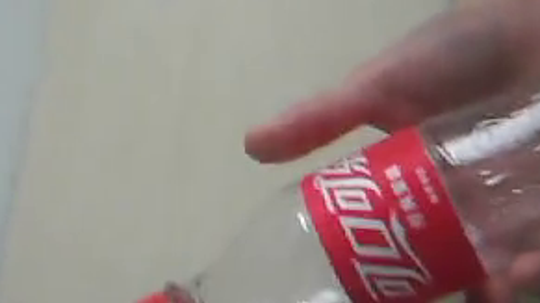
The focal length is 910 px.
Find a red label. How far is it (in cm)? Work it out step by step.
Pixel: (398, 248)
Edge pixels: (330, 261), (452, 202)
Size in the image = √((452 - 330)² + (261 - 202)²) = 136 px
Physical size ≈ 3.7 cm
Distance from the camera = focal length · physical size / size in the image = 910 · 3.7 / 136 = 24.8 cm
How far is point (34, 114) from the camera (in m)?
0.63
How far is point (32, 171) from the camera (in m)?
0.63
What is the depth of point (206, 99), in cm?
55.2
